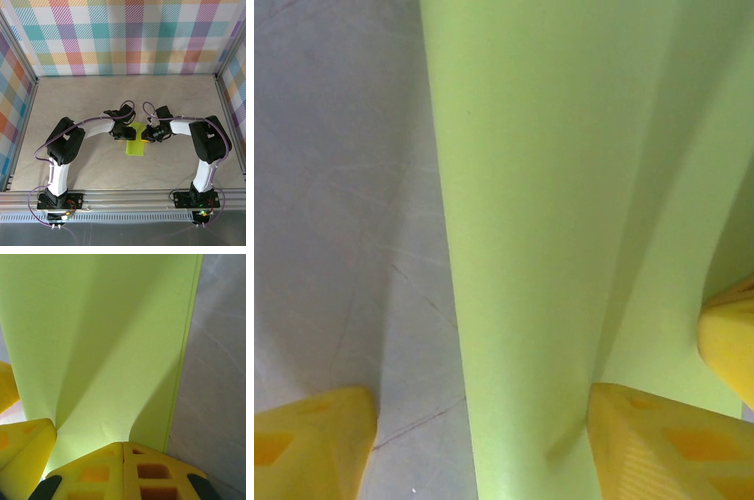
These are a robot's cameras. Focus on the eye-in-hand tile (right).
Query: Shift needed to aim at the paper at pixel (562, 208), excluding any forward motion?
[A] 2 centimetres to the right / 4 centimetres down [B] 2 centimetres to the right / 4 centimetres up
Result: [B]
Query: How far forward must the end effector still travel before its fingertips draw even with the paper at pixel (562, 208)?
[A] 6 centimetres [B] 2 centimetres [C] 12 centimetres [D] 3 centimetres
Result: [B]
